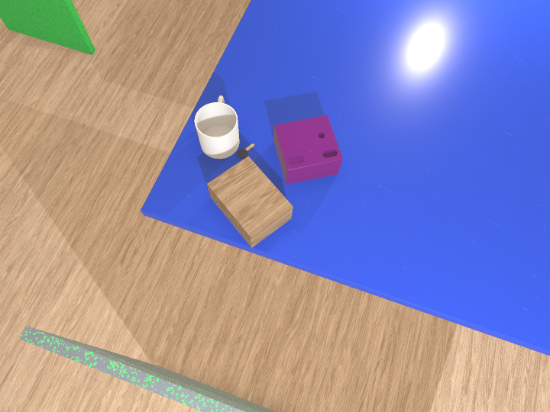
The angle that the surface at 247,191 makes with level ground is 0 deg.
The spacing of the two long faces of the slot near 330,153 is 1.6 centimetres.
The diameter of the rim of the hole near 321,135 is 1.5 centimetres.
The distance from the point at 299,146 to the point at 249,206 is 16.7 centimetres.
